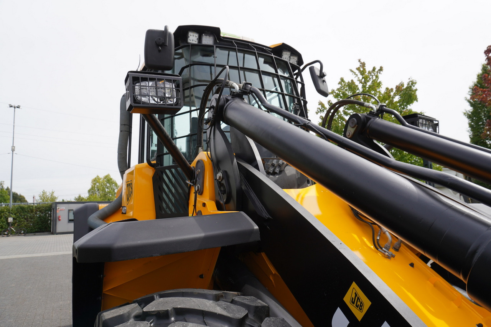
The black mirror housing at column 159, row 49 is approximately 0.8ft in width.
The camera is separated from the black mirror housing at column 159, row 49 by 11.6ft.
